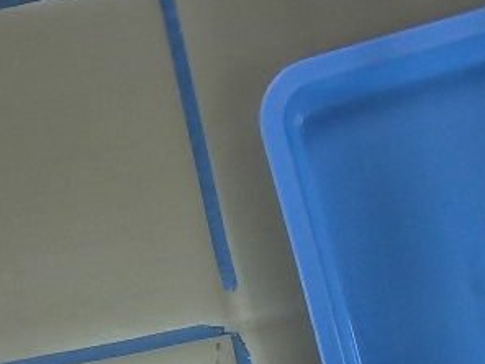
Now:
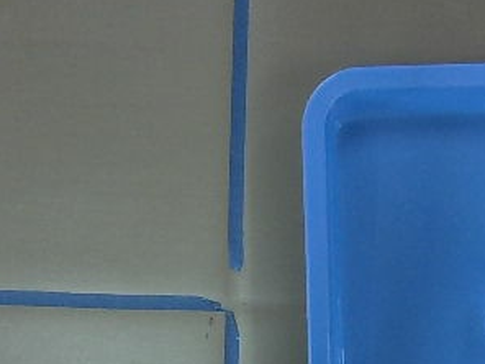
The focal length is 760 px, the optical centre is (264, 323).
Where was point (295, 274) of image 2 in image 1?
[290, 281]
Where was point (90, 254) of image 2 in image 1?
[84, 307]
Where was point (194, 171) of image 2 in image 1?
[166, 201]
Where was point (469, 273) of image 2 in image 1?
[466, 239]
